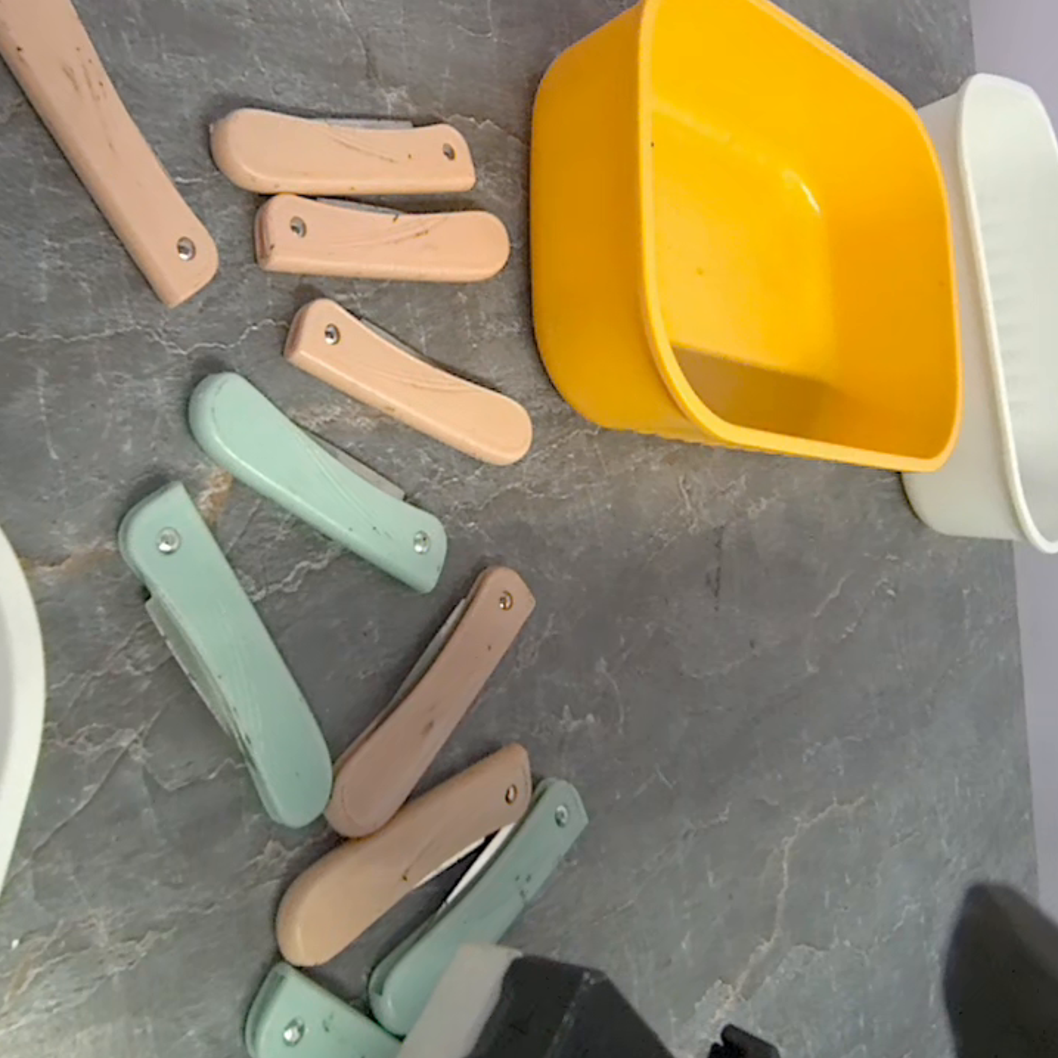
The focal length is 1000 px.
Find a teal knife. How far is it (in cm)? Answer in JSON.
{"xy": [198, 604], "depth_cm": 26.4}
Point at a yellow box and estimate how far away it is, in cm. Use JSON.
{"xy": [738, 204], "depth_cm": 47.9}
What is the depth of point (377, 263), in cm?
31.7
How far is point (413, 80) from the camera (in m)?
0.35
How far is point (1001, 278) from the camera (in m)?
0.61
